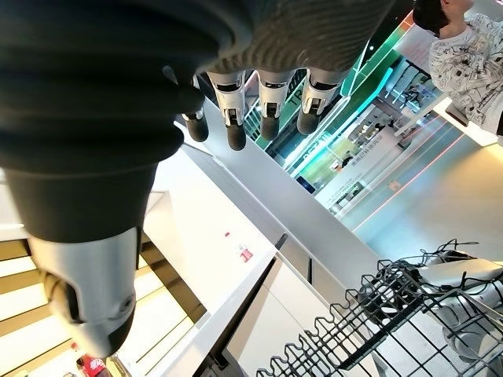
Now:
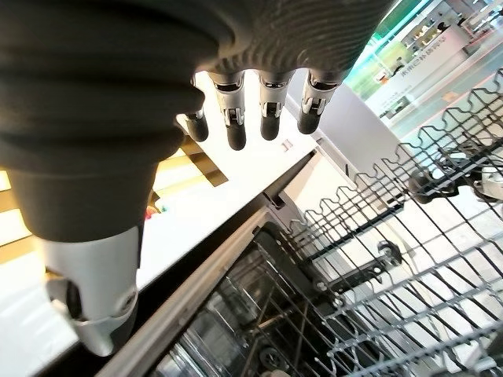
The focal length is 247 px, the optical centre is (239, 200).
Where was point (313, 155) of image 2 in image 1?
[273, 264]
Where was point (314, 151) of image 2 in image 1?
[274, 258]
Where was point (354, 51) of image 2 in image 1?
on the gripper
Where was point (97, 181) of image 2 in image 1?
on the gripper
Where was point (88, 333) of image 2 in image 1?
on the gripper
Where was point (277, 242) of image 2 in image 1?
out of view
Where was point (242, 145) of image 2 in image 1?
on the gripper
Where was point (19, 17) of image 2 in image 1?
on the gripper
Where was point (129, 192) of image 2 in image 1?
on the gripper
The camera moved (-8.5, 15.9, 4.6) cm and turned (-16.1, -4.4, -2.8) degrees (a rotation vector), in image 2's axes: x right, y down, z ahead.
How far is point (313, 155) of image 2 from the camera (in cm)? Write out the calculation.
Match in image 1: (273, 264)
Lens distortion: small
With the camera's turn undone = (273, 264) rotated by (16.1, 4.4, 2.8) degrees = (290, 196)
Disparity in y = 196 - 155 = 41 px
Pixels from centre = 196 - 200 = -4 px
Depth = (focal length * move down - pixels from centre * move ahead) / disparity = (247 * 15.9 - (-4) * 4.6) / 41 = (3927.3 - (-18.4)) / 41 = 3945.7 / 41 = 96.2 cm
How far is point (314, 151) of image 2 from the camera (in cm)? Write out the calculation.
Match in image 1: (274, 258)
Lens distortion: small
With the camera's turn undone = (274, 258) rotated by (16.1, 4.4, 2.8) degrees = (291, 190)
Disparity in y = 190 - 151 = 39 px
Pixels from centre = 190 - 200 = -10 px
Depth = (focal length * move down - pixels from centre * move ahead) / disparity = (247 * 15.9 - (-10) * 4.6) / 39 = (3927.3 - (-46)) / 39 = 3973.3 / 39 = 101.9 cm
